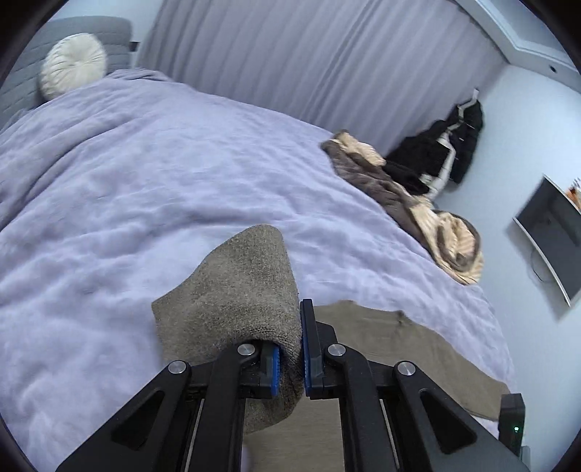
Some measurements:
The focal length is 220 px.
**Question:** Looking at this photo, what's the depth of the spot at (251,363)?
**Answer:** Approximately 7.4 centimeters.

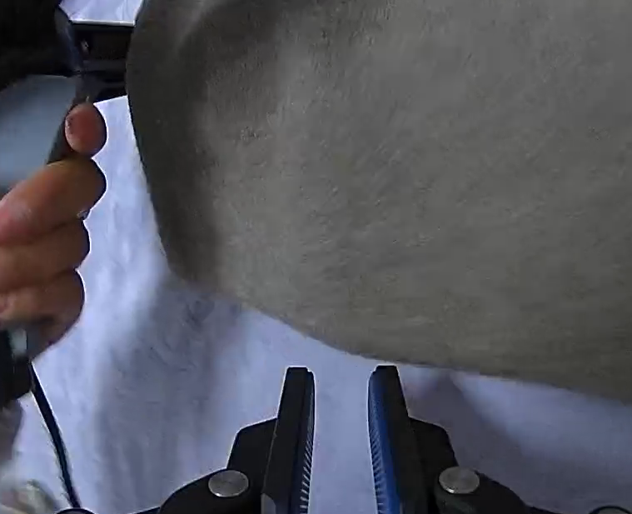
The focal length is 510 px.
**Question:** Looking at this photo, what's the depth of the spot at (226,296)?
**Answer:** Approximately 20.5 centimeters.

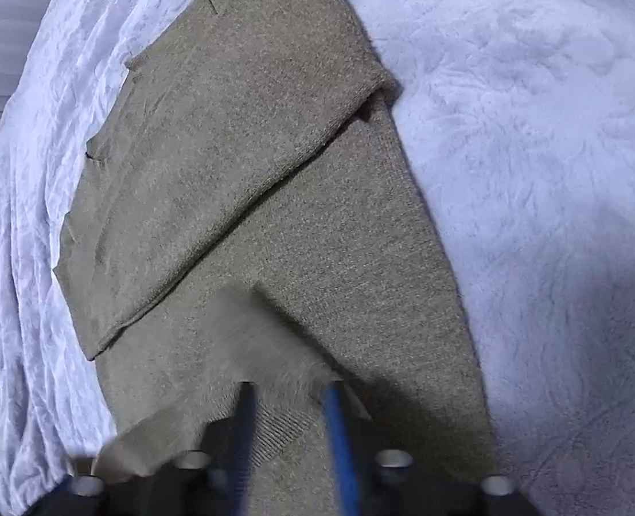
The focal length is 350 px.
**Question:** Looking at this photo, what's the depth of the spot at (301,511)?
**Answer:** Approximately 15.2 centimeters.

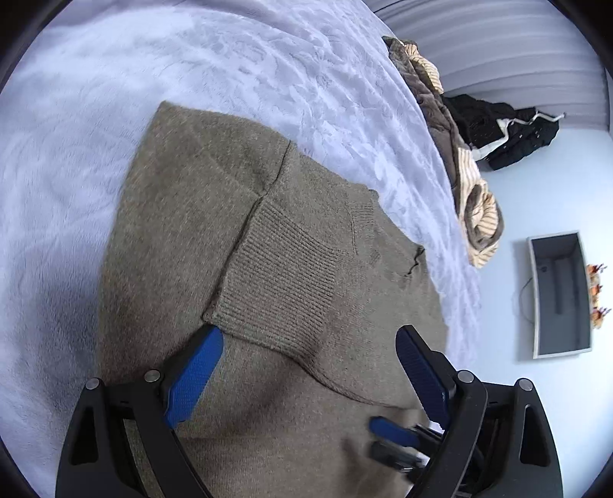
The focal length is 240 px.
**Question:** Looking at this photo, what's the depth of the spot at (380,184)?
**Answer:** Approximately 25.5 centimeters.

